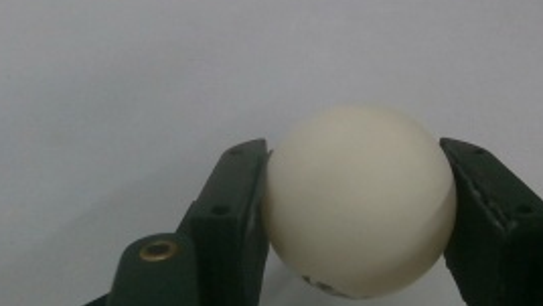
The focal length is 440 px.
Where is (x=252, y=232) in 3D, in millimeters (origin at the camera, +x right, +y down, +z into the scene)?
(-3, 14, 80)

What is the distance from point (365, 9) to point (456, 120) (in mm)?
70

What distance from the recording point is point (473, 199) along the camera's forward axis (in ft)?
0.24

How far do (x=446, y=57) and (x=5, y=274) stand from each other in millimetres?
185

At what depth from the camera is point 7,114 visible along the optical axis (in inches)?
6.02

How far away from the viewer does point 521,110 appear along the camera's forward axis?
0.18 m

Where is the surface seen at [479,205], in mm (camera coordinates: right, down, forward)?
(35, 9, 72)

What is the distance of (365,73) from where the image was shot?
7.23 inches

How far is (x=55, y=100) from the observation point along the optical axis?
0.518ft

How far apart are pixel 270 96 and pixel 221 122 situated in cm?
2.3

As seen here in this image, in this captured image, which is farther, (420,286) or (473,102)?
(473,102)

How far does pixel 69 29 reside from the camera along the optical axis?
0.576 ft

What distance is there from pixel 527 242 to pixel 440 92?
0.13 meters

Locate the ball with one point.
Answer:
(357, 201)

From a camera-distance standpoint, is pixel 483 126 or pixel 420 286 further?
pixel 483 126

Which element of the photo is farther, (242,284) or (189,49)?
(189,49)

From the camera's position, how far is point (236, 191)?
80 millimetres

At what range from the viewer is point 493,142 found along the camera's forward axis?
0.17 metres
